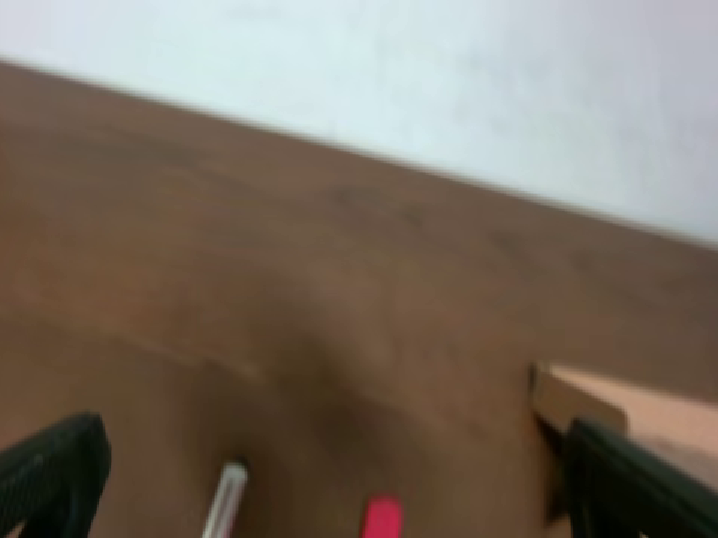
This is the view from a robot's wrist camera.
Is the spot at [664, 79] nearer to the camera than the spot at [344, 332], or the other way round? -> The spot at [344, 332]
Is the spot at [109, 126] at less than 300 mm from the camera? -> No
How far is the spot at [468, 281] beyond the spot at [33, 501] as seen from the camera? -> About 438 mm
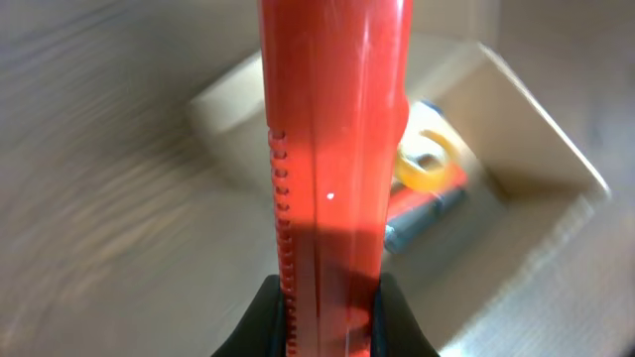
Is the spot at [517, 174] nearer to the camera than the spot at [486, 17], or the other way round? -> The spot at [517, 174]
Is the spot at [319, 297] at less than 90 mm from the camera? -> Yes
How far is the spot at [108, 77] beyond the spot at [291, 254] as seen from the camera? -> About 236 mm
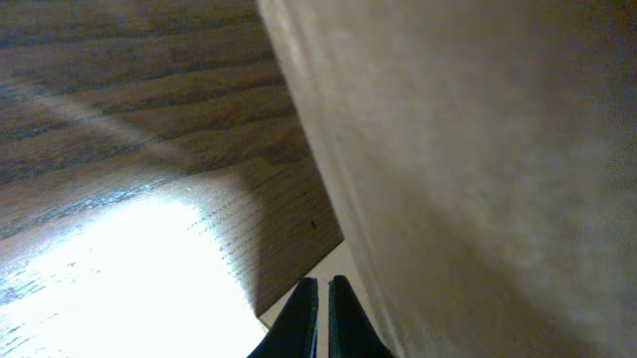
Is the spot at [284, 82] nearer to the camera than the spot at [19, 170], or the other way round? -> The spot at [19, 170]
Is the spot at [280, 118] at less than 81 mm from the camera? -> No
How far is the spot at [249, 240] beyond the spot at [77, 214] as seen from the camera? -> About 46 mm
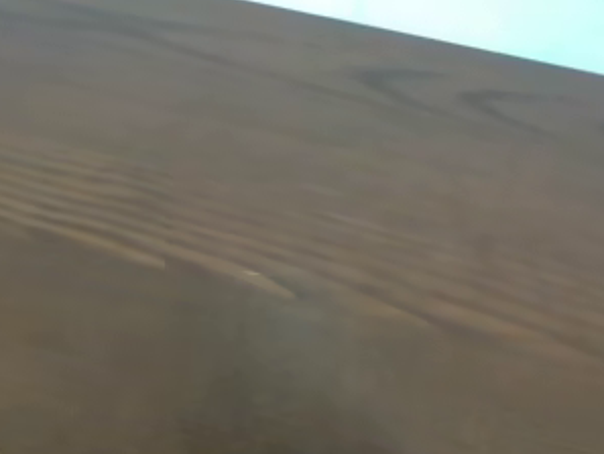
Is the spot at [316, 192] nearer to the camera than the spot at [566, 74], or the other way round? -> The spot at [316, 192]
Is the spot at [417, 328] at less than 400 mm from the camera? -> Yes
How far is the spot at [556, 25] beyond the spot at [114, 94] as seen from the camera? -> About 105 mm
